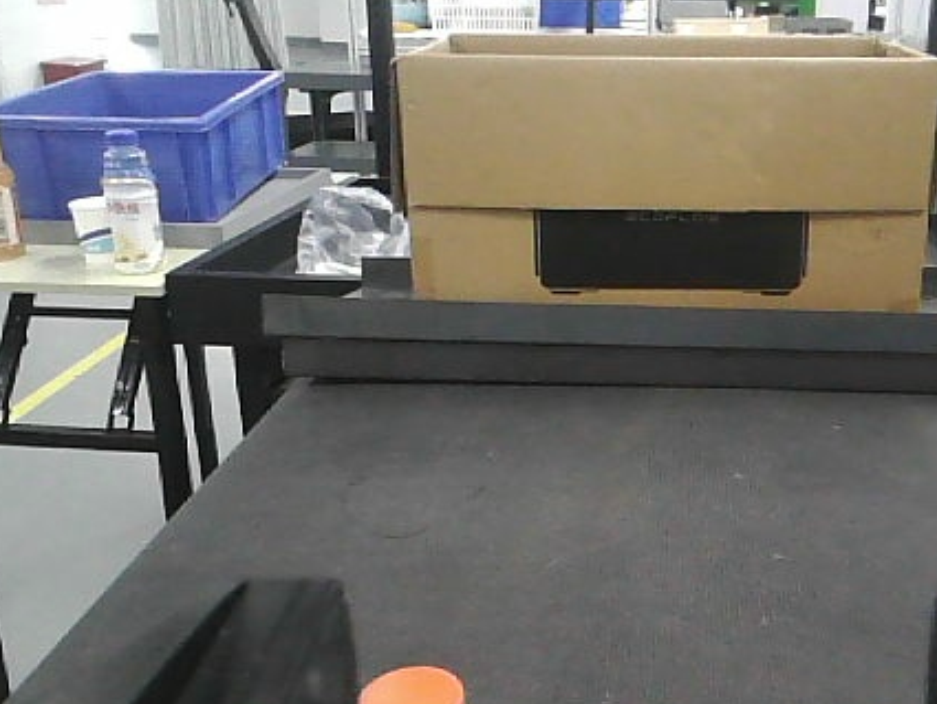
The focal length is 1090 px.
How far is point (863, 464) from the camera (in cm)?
85.6
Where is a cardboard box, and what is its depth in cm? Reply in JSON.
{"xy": [755, 171], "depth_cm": 95.0}
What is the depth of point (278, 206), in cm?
176.5
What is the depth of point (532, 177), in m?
0.950
